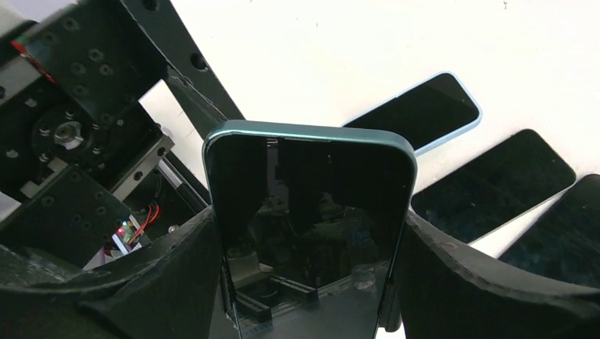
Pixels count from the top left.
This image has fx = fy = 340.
<question>Find the distance between pixel [215, 259] and the camera. I need it in mm. Roughly is fine. Don't use digits.</question>
<answer>One hundred twenty-seven millimetres</answer>
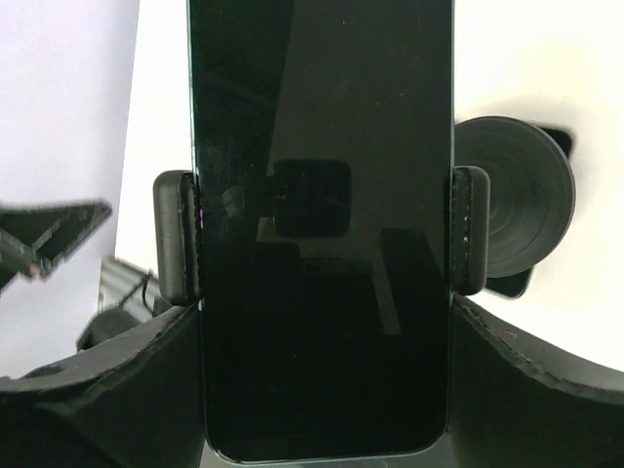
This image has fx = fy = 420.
<question>Find the distance between pixel [526, 189] and the camera. I need it in mm. Roughly is fine. Don't use digits.</question>
<answer>Two hundred seventy-five millimetres</answer>
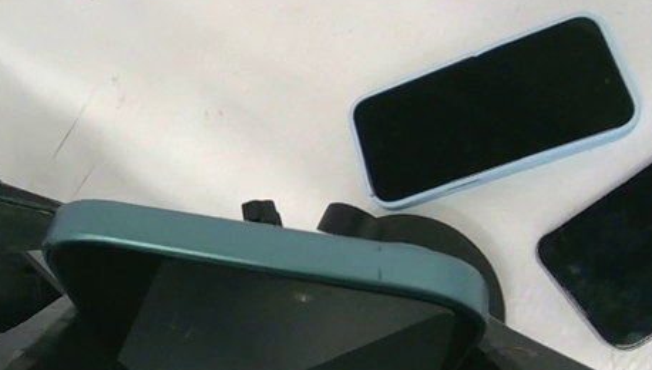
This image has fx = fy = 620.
<question>Find the distance between pixel [282, 202] and the camera. I need it in mm. Roughly is fine. Don't use digits.</question>
<answer>Four hundred six millimetres</answer>
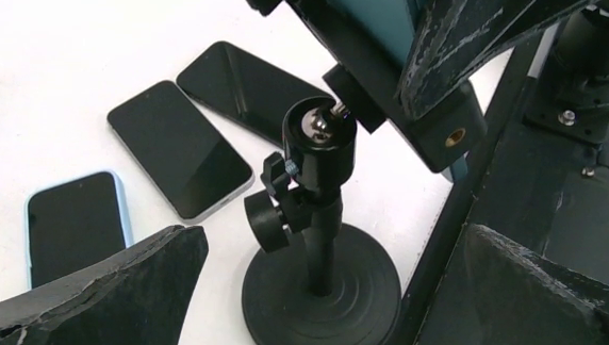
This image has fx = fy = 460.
<question>Find the distance between pixel [256, 171] and the camera. I need it in mm. Roughly is fine. Don't use digits.</question>
<answer>Three hundred ninety-nine millimetres</answer>
